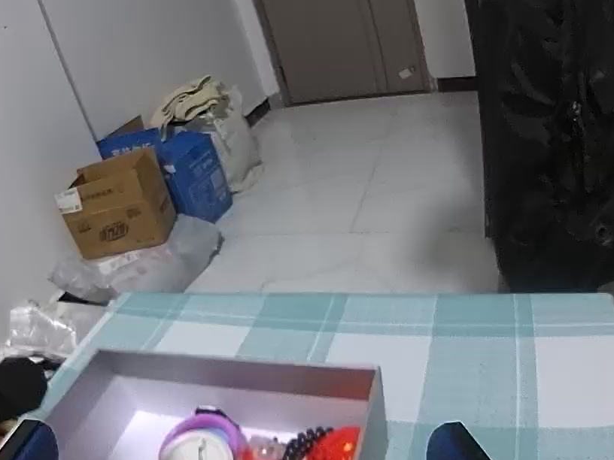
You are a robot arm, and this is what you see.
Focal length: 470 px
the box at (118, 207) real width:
295 millimetres.
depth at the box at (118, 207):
1176 millimetres.
